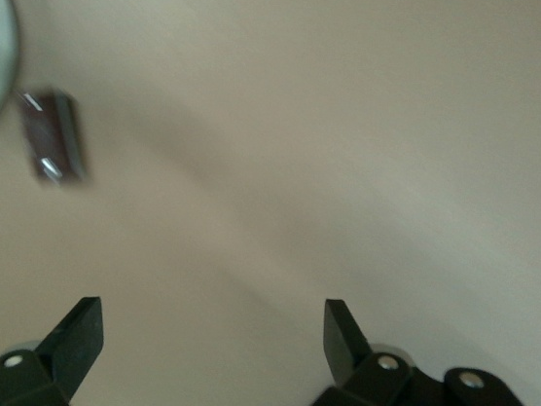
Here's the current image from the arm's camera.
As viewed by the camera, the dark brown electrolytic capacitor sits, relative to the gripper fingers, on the left.
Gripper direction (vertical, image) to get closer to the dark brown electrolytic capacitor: up.
